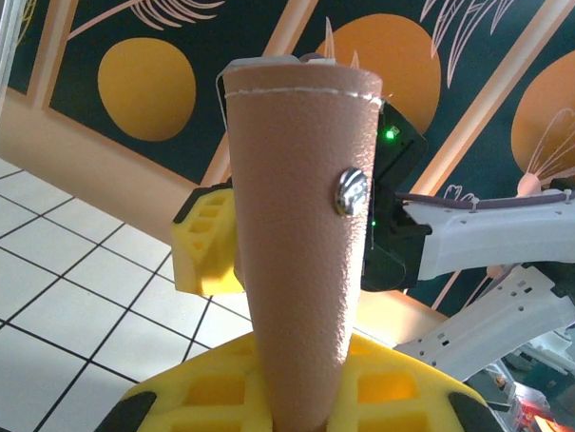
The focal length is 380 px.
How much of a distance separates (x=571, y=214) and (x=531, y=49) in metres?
0.404

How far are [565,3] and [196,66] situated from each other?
0.595 metres

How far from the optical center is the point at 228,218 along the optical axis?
0.178 meters

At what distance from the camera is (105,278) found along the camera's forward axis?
54.6cm

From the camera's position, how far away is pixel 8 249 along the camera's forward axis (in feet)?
1.634

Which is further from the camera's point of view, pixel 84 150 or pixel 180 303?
pixel 84 150

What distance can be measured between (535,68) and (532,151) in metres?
0.139

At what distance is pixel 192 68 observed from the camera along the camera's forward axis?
644 millimetres

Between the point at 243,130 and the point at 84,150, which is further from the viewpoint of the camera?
the point at 84,150

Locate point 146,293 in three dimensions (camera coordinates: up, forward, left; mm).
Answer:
(-117, 563, 212)

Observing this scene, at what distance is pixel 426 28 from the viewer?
1.974ft

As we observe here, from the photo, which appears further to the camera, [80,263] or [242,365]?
[80,263]

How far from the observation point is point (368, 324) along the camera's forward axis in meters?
0.809

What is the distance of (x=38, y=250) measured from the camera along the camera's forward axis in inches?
20.61

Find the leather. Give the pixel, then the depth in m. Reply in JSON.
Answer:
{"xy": [298, 204], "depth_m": 0.048}

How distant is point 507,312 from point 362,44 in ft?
1.489

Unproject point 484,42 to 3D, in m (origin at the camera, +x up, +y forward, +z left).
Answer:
(0.280, 0.606, -0.318)

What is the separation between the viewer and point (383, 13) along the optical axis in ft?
1.961
